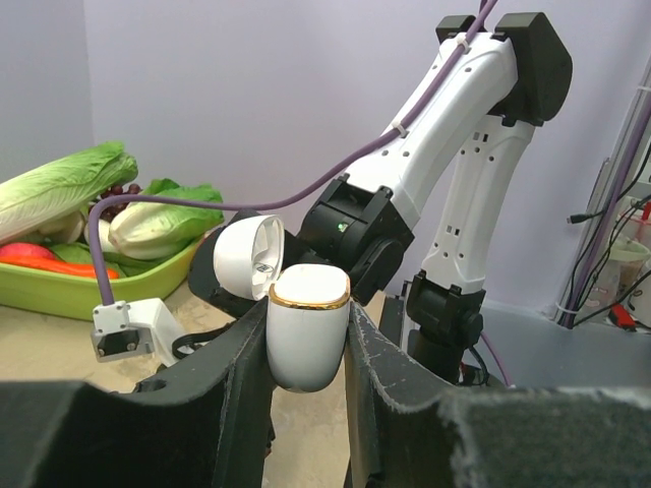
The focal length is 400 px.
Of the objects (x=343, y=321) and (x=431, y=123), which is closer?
(x=343, y=321)

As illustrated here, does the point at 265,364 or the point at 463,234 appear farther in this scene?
the point at 463,234

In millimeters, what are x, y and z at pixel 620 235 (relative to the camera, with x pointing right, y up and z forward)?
(516, 21, 700)

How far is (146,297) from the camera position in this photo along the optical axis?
22.05 inches

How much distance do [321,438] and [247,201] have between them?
53.6cm

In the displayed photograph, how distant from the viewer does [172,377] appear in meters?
0.077

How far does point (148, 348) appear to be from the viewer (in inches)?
11.00

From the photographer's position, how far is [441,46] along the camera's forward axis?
36.3cm

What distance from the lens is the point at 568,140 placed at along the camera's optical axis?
664mm

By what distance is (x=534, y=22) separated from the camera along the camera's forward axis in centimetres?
32.7

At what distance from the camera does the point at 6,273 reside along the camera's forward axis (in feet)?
1.639

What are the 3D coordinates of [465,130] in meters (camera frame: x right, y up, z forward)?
(0.117, 0.103, 0.348)

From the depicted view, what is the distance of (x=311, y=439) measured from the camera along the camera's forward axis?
0.418 m

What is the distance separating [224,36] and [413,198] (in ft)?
2.005

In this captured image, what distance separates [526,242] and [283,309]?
2.393 feet

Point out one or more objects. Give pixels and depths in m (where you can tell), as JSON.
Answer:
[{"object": "lid", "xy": [247, 256]}, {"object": "white charging case", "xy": [306, 352], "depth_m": 0.106}]

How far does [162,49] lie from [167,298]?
0.499 m

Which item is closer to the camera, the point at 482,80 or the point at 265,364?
the point at 265,364
